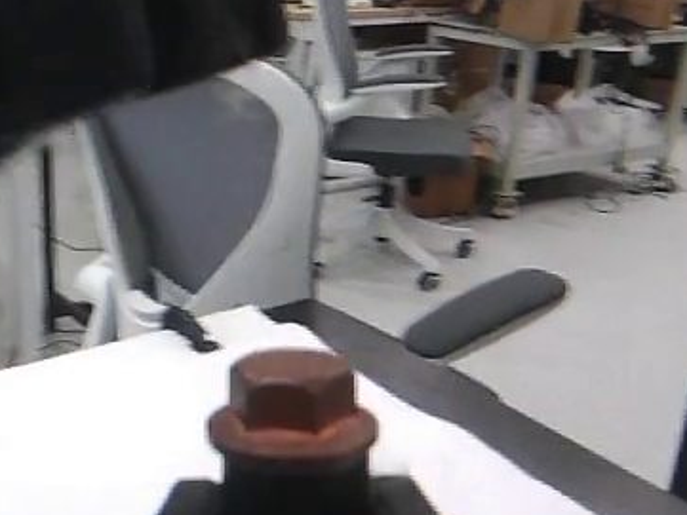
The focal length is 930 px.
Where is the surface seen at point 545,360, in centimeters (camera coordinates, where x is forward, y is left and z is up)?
(251.4, -53.6, -27.5)

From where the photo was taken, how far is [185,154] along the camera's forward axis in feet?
3.724

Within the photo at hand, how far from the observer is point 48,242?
2.398 m

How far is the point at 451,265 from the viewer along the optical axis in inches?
125.32

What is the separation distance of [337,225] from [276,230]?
2371 mm

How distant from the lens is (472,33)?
366.5 centimetres

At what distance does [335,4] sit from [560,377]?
1385 mm

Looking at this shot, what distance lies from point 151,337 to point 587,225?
3019 mm

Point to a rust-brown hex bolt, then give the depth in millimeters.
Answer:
(288, 405), 105 millimeters

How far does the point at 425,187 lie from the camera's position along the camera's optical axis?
345.4cm

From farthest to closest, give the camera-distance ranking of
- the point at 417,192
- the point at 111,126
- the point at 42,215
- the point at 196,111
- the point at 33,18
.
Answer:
the point at 417,192 → the point at 42,215 → the point at 111,126 → the point at 196,111 → the point at 33,18

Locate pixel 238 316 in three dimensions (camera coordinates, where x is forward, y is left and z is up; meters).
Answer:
(0.874, 0.099, -0.056)

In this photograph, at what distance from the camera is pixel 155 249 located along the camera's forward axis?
1.340 meters

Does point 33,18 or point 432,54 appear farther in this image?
point 432,54

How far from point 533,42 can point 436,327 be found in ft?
8.622

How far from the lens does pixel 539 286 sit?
1.197 meters

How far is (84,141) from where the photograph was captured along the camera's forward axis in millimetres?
1303

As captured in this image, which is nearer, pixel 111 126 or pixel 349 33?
pixel 111 126
